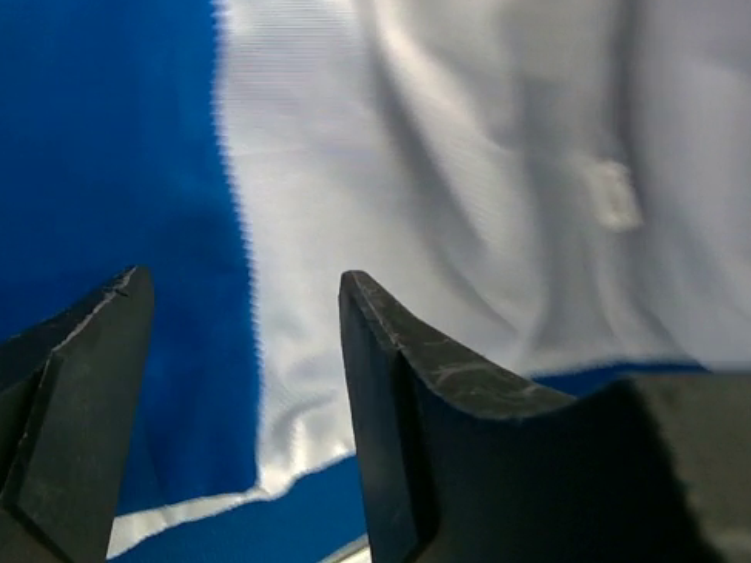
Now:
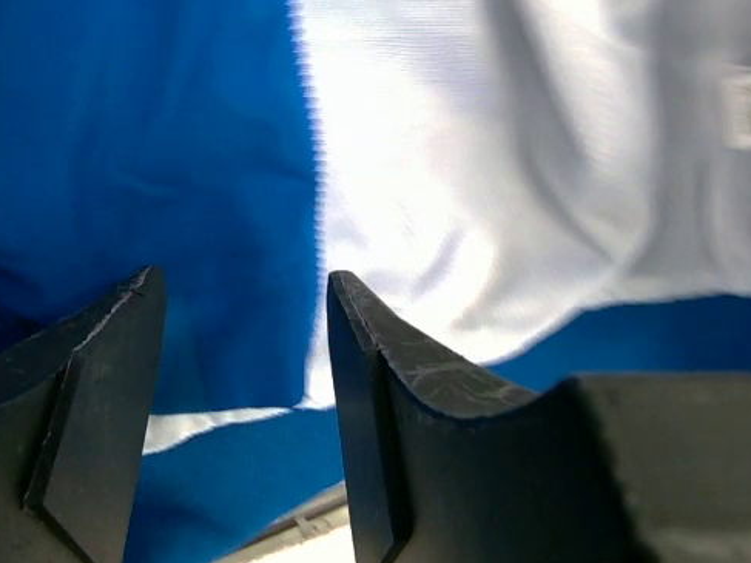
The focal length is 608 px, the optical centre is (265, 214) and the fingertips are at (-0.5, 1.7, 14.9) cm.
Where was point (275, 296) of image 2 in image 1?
[222, 385]
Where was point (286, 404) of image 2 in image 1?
[240, 489]
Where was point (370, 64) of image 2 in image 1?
[289, 173]
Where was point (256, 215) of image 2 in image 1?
[196, 311]
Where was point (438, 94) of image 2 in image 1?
[351, 197]
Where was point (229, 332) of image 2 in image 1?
[176, 425]
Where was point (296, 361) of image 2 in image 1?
[247, 446]
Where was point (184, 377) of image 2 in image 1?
[137, 476]
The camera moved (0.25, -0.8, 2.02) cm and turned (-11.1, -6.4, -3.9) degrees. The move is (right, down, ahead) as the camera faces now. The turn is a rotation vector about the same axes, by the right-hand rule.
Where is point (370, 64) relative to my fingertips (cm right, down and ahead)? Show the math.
In image 1: (289, 173)
Lens distortion: small
With the camera's turn undone = (289, 173) rotated by (11.1, 6.4, 3.9) degrees = (367, 55)
Parallax in y = 55 − 64 = -9 px, too small to triangulate
Depth by eye ≈ 18.9 cm
Right of the camera = (x − centre x) × depth / focal length = (370 − 265) × 18.9 / 608 = 3.3 cm
Down from the camera = (y − centre y) × depth / focal length = (64 − 214) × 18.9 / 608 = -4.7 cm
From the fingertips = (right, down, depth) − fingertips = (3.3, -4.7, 18.9) − (-0.5, 1.7, 14.9) = (3.8, -6.4, 4.0) cm
Would the fingertips close on that exact spot? no
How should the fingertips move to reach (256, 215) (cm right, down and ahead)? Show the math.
In image 1: (196, 311)
Lens distortion: small
With the camera's turn undone = (196, 311) rotated by (11.1, 6.4, 3.9) degrees = (262, 190)
Parallax in y = 190 − 215 = -25 px
Pixels from centre = 190 − 214 = -24 px
Depth = (focal length × move down − pixels from centre × move ahead) / parallax = (608 × (-0.8) − (-24) × 2.02) / (-25) = (-486.4 − (-48.48)) / (-25) = -437.92 / (-25) = 17.5 cm
Right of the camera = (x − centre x) × depth / focal length = (256 − 265) × 17.5 / 608 = -0.3 cm
Down from the camera = (y − centre y) × depth / focal length = (215 − 214) × 17.5 / 608 = 0.0 cm
From the fingertips = (right, down, depth) − fingertips = (-0.3, 0.0, 17.5) − (-0.5, 1.7, 14.9) = (0.2, -1.7, 2.6) cm
Would the fingertips close on that exact spot? no
